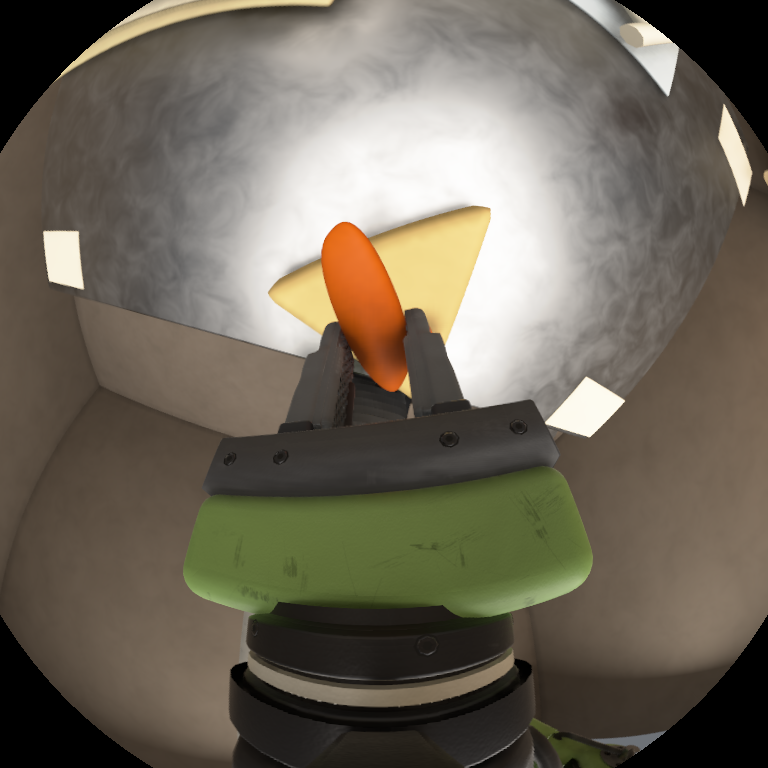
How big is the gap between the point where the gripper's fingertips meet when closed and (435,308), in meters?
0.136

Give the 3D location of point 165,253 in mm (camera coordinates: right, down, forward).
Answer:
(-290, -173, 245)

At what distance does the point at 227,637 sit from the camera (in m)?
0.762

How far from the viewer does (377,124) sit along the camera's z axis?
180 mm

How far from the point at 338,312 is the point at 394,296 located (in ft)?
0.090

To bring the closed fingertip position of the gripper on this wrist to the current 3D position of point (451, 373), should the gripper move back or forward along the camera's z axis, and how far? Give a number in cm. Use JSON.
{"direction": "back", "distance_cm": 5.7}

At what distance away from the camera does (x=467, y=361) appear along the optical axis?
376 mm

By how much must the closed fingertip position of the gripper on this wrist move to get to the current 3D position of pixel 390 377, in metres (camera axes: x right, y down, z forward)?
(0.007, 0.024, -0.005)

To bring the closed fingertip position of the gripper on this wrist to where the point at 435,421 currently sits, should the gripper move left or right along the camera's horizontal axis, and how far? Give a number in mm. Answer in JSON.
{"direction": "right", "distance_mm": 16}

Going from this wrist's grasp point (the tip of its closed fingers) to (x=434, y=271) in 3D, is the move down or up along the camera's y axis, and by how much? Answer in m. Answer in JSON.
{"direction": "up", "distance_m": 0.080}

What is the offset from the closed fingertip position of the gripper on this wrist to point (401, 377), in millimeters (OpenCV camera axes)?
(13, 24, -1)

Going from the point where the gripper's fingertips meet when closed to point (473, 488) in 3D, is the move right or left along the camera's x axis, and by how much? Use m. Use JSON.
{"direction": "right", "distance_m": 0.022}

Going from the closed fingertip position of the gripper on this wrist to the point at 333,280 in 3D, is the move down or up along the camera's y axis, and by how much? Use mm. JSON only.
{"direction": "up", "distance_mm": 19}

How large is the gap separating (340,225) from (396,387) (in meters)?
0.092

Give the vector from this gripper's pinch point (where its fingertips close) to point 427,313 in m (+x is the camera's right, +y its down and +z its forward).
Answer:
(0.048, -0.045, 0.117)

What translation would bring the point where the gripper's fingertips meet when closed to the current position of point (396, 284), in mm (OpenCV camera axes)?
(16, -68, 96)

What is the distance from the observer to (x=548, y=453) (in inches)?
2.06

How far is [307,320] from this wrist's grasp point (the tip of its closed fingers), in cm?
14.9

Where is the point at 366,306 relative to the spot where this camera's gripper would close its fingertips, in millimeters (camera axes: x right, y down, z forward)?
(-4, -7, -34)

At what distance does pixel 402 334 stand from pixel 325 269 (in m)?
0.049
